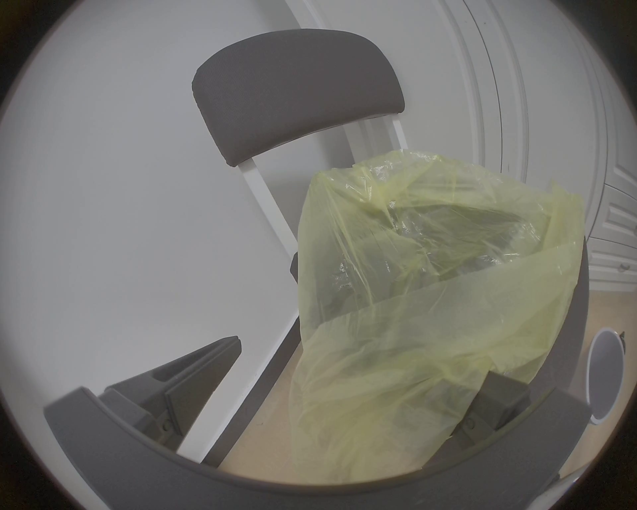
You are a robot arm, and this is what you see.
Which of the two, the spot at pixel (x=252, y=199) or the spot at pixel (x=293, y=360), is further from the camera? the spot at pixel (x=293, y=360)
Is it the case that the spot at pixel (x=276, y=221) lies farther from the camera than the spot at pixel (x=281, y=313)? nope
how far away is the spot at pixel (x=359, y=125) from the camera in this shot 0.375 m
